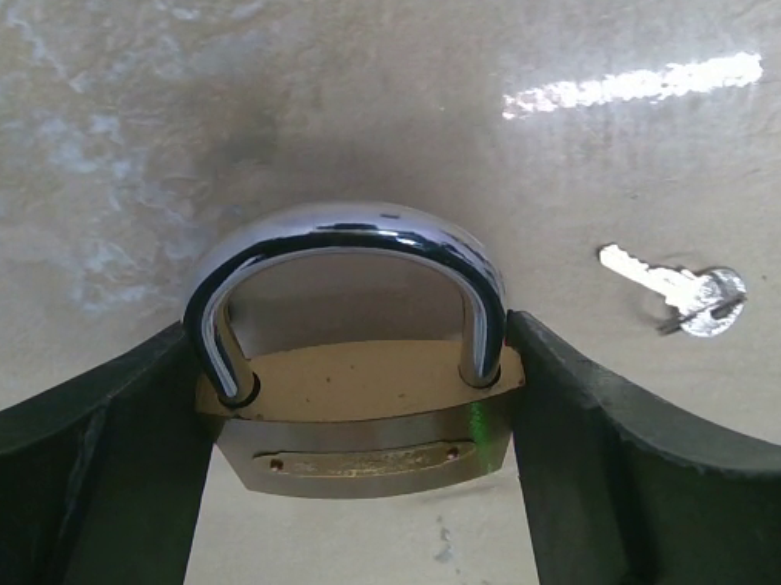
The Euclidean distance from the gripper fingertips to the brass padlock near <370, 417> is 3.8 centimetres.
